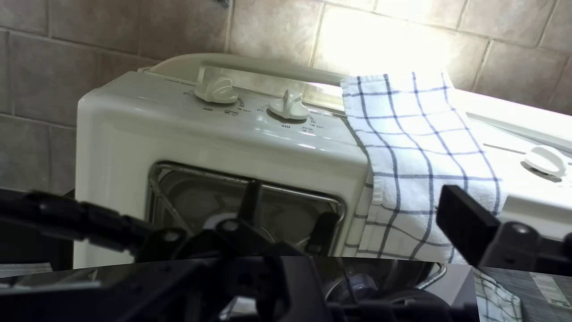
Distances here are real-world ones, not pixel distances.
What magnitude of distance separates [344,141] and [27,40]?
1198mm

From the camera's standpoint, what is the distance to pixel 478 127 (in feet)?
1.521

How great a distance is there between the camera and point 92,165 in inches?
13.34

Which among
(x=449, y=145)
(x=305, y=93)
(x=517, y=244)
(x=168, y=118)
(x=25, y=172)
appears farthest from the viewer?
(x=25, y=172)

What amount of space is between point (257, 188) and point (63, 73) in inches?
49.24

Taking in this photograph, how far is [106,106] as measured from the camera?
0.323 m

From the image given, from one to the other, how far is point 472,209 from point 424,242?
251 millimetres

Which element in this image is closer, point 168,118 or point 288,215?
point 168,118

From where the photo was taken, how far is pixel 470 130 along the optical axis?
0.400m

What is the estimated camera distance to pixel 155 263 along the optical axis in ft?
0.305

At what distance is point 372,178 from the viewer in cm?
34.3

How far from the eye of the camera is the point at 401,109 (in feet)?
1.417

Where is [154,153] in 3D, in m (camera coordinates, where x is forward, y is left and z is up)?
(0.341, 0.139, 0.009)

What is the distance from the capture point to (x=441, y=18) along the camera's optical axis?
2.886 feet

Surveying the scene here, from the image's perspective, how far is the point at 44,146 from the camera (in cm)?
119.2

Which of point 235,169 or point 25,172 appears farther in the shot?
point 25,172

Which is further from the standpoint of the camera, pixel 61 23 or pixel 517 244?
pixel 61 23

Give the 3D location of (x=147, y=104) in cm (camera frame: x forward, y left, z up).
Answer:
(33.7, 14.4, 5.9)

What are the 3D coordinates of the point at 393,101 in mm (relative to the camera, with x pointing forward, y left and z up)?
(436, -139, 80)

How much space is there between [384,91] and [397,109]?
0.030 meters

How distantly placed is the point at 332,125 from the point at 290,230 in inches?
5.38

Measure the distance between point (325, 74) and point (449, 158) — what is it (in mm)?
198

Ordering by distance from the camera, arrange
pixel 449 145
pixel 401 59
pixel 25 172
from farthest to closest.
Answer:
pixel 25 172
pixel 401 59
pixel 449 145
